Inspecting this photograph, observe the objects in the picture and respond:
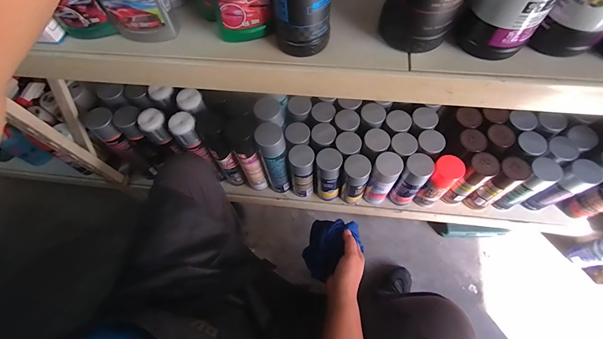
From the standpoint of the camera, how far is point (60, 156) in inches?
32.19

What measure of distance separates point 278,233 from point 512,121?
71.9cm

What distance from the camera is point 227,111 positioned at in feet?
2.160

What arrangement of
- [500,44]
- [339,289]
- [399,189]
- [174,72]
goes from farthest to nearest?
[399,189]
[339,289]
[174,72]
[500,44]

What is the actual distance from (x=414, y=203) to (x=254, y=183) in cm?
44.9

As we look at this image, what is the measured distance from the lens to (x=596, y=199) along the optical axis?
717 millimetres

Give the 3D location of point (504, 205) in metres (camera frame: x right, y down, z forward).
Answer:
(0.542, 0.095, 0.782)

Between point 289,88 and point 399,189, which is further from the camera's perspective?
point 399,189

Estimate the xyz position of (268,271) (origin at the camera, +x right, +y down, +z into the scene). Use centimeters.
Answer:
(-6.7, 20.8, 59.4)

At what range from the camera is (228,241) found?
582 mm

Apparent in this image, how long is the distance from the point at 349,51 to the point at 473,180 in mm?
502

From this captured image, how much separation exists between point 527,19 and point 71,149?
2.912ft

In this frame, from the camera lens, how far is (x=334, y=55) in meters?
0.372

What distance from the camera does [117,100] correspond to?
2.342ft

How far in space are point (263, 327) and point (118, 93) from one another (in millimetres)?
631

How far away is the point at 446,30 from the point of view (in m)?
0.346

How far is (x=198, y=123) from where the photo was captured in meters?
0.665

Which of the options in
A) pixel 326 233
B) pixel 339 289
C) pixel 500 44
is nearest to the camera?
pixel 500 44

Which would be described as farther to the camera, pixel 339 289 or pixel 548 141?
pixel 548 141

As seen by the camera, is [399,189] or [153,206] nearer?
[153,206]

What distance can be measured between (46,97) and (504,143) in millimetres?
1193

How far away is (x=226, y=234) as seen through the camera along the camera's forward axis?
1.954 feet

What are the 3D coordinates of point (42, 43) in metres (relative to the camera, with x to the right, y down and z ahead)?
(-0.350, -0.170, 0.397)
